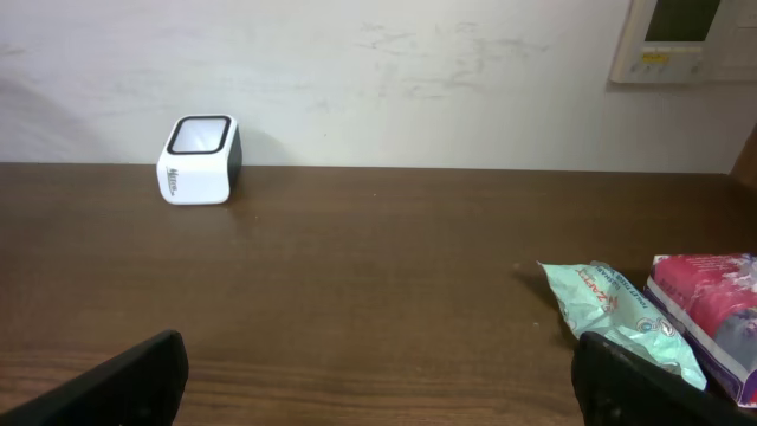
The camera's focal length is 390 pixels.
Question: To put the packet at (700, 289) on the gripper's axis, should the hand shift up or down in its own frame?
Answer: down

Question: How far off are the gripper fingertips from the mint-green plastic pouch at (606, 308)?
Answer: 275 millimeters

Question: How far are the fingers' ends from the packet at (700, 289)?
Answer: 324 millimeters

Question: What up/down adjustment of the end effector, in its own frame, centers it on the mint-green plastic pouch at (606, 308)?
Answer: 121 millimeters down

